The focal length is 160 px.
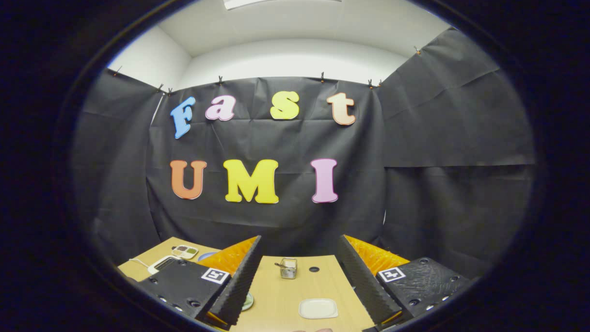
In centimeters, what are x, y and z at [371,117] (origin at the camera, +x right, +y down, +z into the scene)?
(52.9, -39.8, 95.3)

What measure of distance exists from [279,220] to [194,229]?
672 millimetres

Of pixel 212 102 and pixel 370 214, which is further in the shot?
pixel 212 102

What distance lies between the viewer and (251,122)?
0.97 m

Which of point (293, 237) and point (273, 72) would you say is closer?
point (293, 237)

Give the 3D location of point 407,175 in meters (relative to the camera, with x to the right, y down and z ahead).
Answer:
(0.633, 0.057, 0.713)

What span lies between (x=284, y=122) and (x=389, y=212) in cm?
96.6

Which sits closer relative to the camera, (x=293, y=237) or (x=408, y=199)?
(x=408, y=199)

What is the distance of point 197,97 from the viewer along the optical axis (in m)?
0.97

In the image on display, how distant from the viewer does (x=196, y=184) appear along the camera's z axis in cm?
92.8

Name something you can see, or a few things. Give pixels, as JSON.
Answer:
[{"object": "wooden table", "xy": [279, 301]}]

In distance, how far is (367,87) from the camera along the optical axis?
3.187ft

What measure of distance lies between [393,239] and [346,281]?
0.47m

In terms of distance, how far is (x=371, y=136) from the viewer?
0.94 meters

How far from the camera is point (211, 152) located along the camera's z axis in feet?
3.15

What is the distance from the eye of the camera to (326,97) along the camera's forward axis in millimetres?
986

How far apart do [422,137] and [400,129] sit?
0.19 metres

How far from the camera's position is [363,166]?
94.2 centimetres
